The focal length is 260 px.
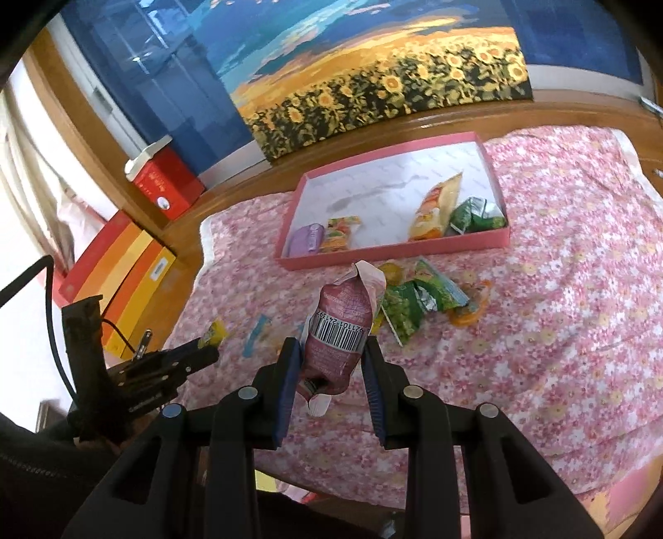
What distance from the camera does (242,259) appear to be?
393mm

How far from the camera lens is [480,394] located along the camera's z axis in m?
0.149

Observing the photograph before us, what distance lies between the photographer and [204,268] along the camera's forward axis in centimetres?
46.3

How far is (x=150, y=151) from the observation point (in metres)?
0.463

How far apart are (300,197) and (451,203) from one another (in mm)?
237

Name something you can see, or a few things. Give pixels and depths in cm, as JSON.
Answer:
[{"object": "pink snack pouch", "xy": [339, 331], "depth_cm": 11.0}, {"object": "striped orange box", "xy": [120, 277], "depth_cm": 53.9}]

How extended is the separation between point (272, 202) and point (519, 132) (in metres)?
0.431

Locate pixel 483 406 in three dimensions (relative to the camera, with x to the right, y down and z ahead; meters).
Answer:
(0.048, 0.041, 0.063)

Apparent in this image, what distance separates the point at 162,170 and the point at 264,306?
1.711ft

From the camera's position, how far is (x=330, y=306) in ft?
0.370

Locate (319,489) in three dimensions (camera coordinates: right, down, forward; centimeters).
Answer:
(-1.1, 17.2, 15.4)

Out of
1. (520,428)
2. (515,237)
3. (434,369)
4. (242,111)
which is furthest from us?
(242,111)

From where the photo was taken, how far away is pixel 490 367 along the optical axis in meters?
0.157

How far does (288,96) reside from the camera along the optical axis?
0.346 metres

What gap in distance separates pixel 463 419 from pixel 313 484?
0.166 meters

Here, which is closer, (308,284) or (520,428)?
(520,428)

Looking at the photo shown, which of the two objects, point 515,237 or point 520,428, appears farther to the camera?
point 515,237

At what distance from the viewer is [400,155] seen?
0.331 metres
